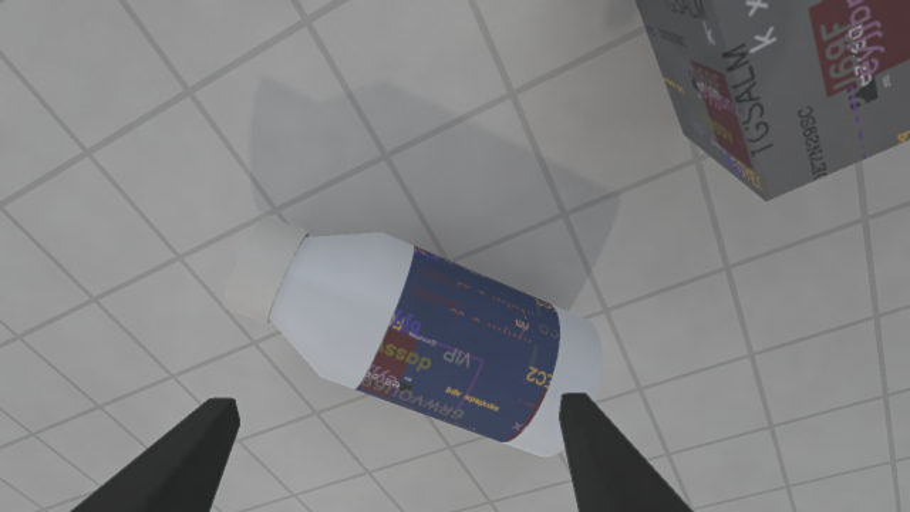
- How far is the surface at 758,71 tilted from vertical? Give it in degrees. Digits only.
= 90
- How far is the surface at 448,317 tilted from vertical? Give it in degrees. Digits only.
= 38
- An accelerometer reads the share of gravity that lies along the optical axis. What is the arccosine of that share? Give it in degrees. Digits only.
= 30
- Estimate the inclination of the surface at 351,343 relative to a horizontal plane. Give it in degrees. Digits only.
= 13
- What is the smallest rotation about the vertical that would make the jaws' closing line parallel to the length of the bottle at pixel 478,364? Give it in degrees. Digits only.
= 25
